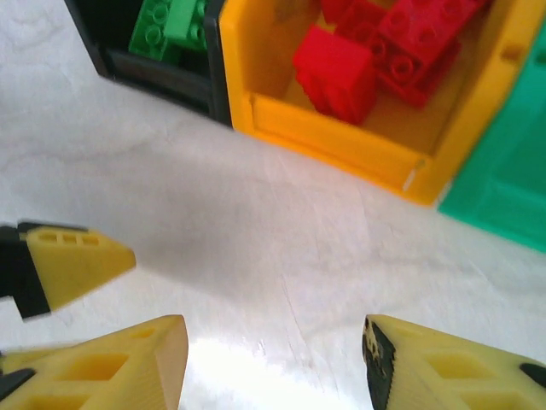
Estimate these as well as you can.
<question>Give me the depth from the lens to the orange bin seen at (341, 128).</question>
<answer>16.6 centimeters</answer>
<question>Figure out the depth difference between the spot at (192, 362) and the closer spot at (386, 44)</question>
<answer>7.9 centimeters</answer>
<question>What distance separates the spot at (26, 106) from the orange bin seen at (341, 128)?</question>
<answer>31.0 centimeters</answer>
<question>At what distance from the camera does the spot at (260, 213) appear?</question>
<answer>22.9 centimeters</answer>
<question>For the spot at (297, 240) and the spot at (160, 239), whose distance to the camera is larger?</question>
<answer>The spot at (160, 239)</answer>
